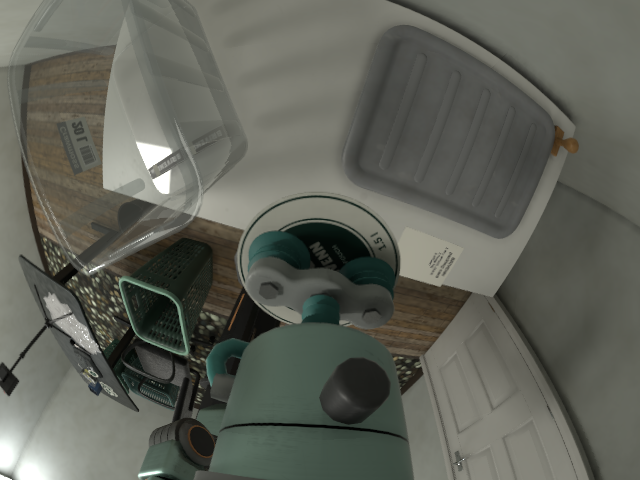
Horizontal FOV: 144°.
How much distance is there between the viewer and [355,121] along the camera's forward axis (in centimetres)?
35.6

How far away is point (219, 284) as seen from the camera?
1625 mm

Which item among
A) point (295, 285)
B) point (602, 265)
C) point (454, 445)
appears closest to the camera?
point (295, 285)

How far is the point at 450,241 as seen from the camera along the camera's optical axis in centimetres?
47.0

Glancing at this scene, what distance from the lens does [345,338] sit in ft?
0.203

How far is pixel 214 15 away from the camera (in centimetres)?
28.7

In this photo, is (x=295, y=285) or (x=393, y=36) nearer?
(x=295, y=285)

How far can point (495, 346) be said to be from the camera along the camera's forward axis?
1.202 m

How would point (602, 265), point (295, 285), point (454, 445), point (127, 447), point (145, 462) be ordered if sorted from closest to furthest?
point (295, 285)
point (145, 462)
point (602, 265)
point (454, 445)
point (127, 447)

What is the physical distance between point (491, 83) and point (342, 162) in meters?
0.306

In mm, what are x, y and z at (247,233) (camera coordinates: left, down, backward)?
(36, -3, -124)

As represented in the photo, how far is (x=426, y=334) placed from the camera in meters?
1.792

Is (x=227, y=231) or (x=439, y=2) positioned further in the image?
(x=227, y=231)

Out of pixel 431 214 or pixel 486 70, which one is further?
pixel 431 214

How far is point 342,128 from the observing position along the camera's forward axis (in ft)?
1.259

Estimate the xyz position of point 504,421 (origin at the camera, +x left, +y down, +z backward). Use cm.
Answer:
(-100.3, 98.7, -86.8)

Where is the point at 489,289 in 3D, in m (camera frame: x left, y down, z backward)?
(-0.420, 0.123, -0.526)

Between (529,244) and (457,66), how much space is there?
1497 mm

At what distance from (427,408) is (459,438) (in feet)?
1.951

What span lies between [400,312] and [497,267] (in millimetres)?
1275

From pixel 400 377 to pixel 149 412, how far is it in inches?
123.44

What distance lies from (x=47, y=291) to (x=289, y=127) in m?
1.600

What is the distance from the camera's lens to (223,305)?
1.715 metres
